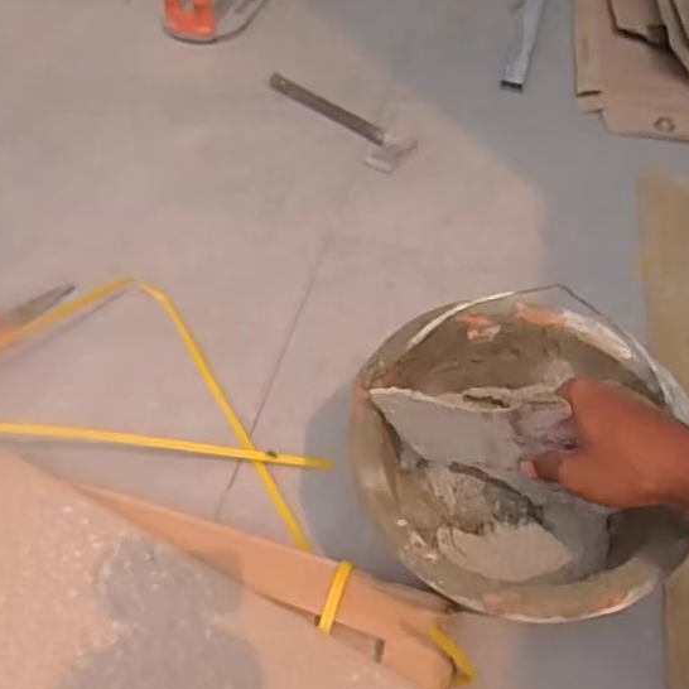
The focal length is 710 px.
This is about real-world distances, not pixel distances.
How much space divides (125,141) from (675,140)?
0.770 m

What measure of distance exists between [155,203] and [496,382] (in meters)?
0.507

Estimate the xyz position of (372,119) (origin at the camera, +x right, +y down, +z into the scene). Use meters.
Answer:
(0.041, -0.325, 1.017)

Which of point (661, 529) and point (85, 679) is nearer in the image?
point (661, 529)

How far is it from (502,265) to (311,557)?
0.425 meters

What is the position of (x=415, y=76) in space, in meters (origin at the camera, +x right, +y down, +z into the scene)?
(0.110, -0.413, 1.085)

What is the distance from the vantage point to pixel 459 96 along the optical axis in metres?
1.060

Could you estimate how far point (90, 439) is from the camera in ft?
2.185

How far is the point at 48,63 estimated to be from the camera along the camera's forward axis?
103.6 centimetres

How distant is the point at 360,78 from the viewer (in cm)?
109.0

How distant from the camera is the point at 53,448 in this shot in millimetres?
658

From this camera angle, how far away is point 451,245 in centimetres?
85.7

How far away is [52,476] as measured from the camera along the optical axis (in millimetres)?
632

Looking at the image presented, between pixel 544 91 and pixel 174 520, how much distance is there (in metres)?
0.845

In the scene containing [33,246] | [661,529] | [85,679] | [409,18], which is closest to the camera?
[661,529]

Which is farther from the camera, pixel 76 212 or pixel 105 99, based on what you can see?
pixel 105 99

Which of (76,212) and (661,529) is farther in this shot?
(76,212)

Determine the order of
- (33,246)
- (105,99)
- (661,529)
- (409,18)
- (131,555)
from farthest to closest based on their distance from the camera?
(409,18) → (105,99) → (33,246) → (131,555) → (661,529)

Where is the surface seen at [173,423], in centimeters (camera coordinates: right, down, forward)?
(-16.6, 7.6, 69.1)

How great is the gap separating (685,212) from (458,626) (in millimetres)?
624

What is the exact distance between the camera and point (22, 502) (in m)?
0.607

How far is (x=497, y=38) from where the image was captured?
1176mm

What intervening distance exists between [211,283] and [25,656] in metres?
0.423
